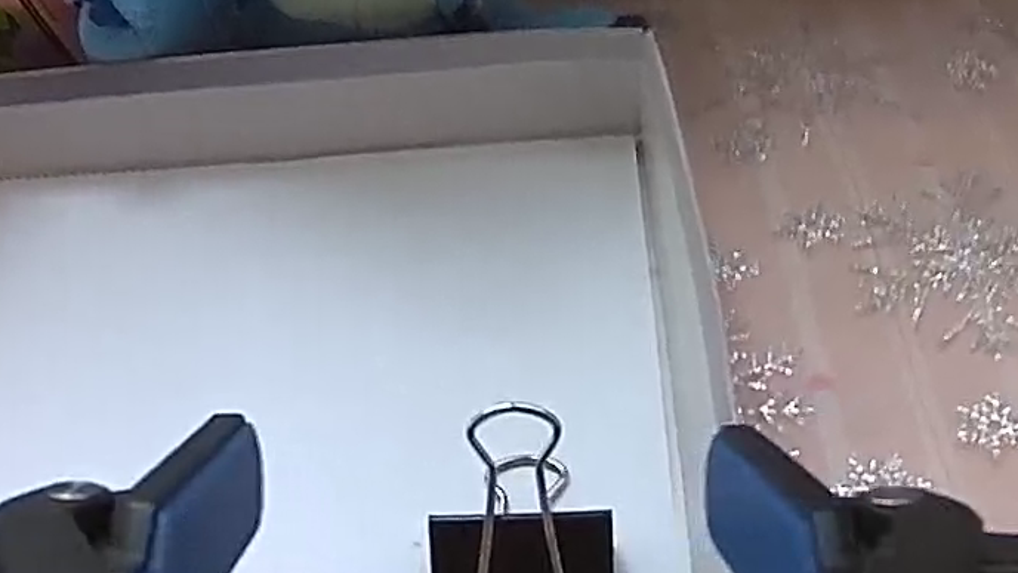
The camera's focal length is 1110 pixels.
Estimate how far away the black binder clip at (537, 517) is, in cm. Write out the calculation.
Real size ~ 3.3 cm
Edge pixels: (429, 517), (611, 517)
Size in the image = 611 - 429 = 182 px
Depth = focal length * real size / size in the image = 1110 * 3.3 / 182 = 20.1 cm
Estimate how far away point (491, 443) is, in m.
0.222
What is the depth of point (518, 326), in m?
0.247
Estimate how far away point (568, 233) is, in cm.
26.9
